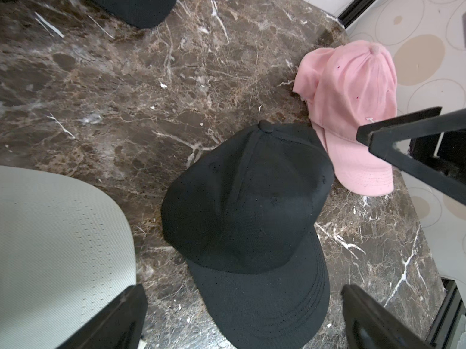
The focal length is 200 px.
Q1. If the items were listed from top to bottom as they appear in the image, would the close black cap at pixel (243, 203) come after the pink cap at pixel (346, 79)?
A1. yes

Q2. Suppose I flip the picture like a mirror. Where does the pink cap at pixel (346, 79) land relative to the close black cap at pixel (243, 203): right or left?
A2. left

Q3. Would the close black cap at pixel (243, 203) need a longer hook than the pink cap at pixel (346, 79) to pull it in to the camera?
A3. no

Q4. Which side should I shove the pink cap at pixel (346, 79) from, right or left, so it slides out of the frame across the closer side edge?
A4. left

